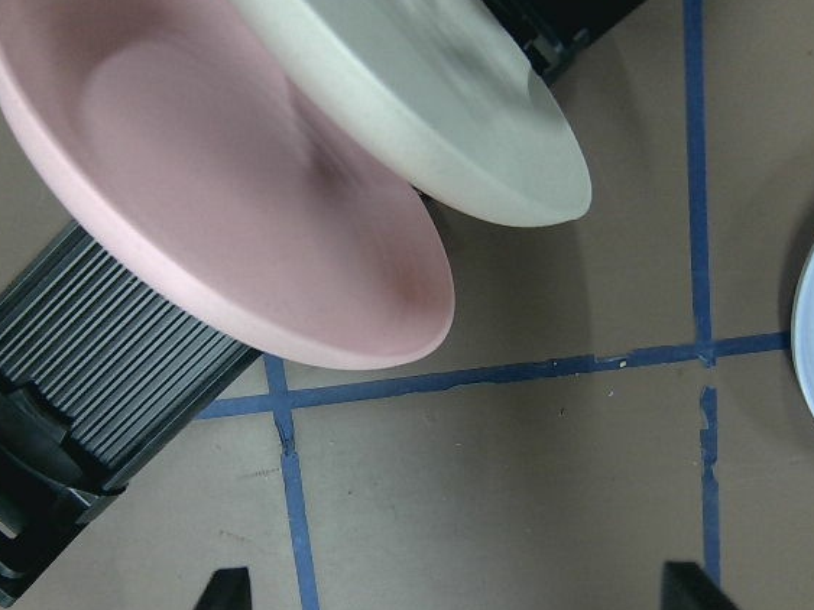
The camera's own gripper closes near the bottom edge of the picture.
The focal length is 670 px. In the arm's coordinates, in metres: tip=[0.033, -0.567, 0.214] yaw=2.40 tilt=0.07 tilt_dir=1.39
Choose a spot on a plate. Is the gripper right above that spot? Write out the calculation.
Plate: at (152, 110)
Spot straight below the gripper: (406, 380)
Gap right in the image ≈ -0.094 m
Gap up in the image ≈ 0.125 m
Image right, in the arm's axes = (cos(yaw), sin(yaw)) = (cos(2.40), sin(2.40)) = (-0.737, 0.675)
Image up, in the arm's axes = (-sin(yaw), cos(yaw)) = (-0.675, -0.737)
Move = gap right * image right + gap up * image up = -0.094 * (-0.737, 0.675) + 0.125 * (-0.675, -0.737) = (-0.015, -0.156) m
Goal = tip + move = (0.033, -0.567) + (-0.015, -0.156) = (0.018, -0.723) m
Distance to move = sqrt((-0.015)^2 + (-0.156)^2) = 0.157 m
Lined up (within 0.02 m)? 0.157 >= 0.02, so no
